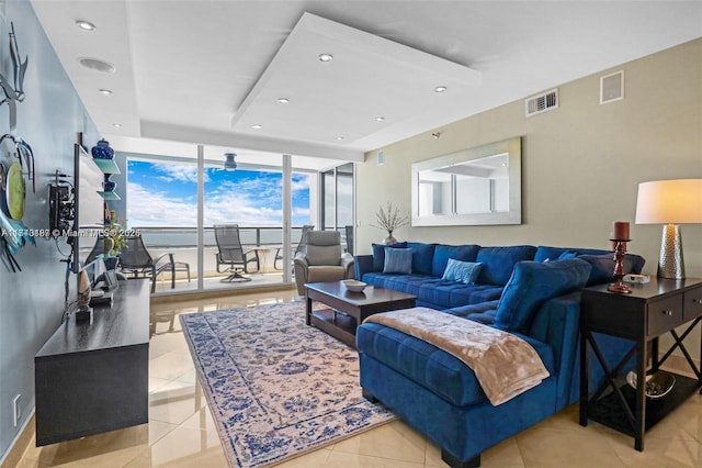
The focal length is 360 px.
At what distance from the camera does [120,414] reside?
1845 millimetres

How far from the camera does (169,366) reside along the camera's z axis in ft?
9.37

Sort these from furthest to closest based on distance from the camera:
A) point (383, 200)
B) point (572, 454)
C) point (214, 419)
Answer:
point (383, 200) > point (214, 419) > point (572, 454)

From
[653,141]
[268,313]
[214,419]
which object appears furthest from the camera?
[268,313]

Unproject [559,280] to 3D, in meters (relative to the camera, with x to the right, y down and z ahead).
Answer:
(1.12, 0.25, 1.91)

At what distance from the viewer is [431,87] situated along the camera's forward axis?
10.6ft

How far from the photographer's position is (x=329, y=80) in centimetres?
309

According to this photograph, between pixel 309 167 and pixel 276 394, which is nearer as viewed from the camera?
pixel 276 394

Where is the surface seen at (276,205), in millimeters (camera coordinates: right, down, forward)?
(-1334, -504, 6441)

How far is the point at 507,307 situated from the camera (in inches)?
77.4

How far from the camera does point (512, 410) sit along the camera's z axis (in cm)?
170

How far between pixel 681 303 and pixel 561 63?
2.17 metres

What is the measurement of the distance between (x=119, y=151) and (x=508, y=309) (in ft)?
20.5

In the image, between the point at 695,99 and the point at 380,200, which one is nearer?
the point at 695,99

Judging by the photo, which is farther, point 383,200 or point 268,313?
point 383,200

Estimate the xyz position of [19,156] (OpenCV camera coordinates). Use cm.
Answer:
(-167, -39, 180)

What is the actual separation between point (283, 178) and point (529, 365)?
533cm

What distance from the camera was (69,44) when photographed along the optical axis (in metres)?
2.34

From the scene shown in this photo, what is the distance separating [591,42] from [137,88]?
4.19 m

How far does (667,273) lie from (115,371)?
3423 millimetres

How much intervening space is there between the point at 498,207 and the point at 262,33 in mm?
3138

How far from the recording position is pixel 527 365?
169 cm

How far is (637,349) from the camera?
5.74ft
